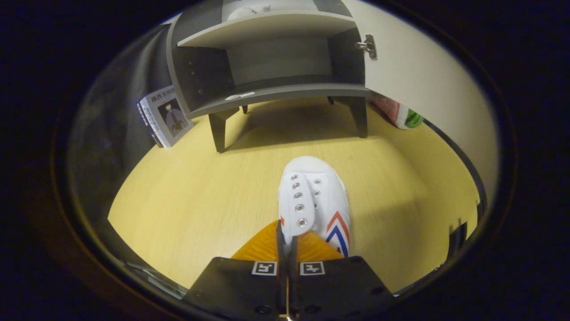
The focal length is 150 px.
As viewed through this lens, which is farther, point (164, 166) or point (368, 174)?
point (164, 166)

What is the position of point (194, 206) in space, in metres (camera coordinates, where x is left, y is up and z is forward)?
(0.186, -0.091, 0.233)

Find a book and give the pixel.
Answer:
[166, 117]

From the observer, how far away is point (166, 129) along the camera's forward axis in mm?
367

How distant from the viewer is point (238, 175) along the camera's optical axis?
281 millimetres

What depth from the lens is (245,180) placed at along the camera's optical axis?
0.272 m

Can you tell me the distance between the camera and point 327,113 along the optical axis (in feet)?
1.407

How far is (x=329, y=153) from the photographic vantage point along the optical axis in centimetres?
29.7

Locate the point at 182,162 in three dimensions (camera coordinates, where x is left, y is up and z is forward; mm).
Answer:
(303, 14, 335)

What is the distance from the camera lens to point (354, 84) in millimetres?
253

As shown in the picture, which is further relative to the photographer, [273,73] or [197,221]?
[273,73]

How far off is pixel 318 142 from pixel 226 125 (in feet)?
0.995

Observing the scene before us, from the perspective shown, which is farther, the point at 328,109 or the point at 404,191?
the point at 328,109

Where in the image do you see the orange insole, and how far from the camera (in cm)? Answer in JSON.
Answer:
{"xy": [263, 247], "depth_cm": 9.7}

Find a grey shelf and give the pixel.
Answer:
[263, 30]

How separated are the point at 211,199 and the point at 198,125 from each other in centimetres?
42.7

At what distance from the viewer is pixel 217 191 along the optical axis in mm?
256

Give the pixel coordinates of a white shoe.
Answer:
(314, 195)

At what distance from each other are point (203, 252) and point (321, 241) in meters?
0.202

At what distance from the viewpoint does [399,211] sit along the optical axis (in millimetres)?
180

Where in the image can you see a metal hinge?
[368, 46]

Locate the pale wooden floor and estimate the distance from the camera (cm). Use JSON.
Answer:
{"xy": [186, 195], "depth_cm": 25.3}

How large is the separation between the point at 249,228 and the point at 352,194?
0.175m
